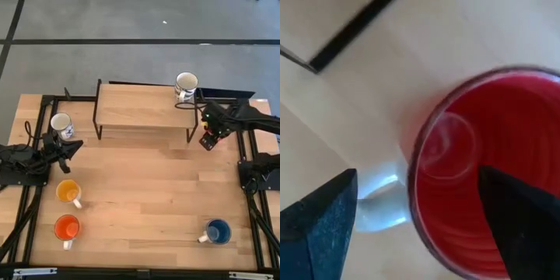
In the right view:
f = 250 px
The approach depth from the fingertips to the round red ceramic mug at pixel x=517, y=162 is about 2 inches.
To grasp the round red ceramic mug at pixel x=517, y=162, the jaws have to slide right.
